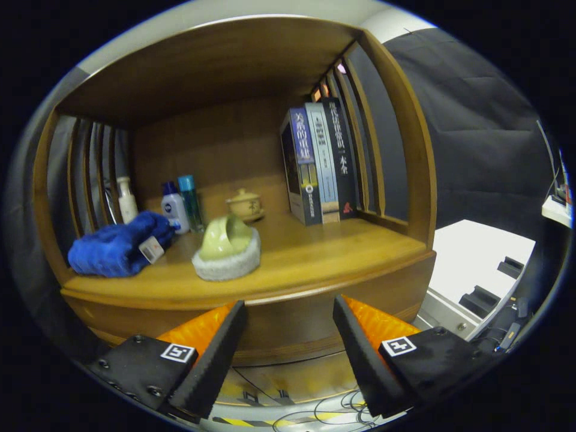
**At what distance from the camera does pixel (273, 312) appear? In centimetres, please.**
15.0

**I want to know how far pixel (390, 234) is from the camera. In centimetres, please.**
24.7

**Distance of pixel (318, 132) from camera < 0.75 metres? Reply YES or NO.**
YES

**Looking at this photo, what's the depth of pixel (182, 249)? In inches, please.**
12.0

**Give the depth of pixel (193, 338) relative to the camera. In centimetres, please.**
7.9

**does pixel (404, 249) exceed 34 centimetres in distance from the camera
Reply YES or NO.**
NO

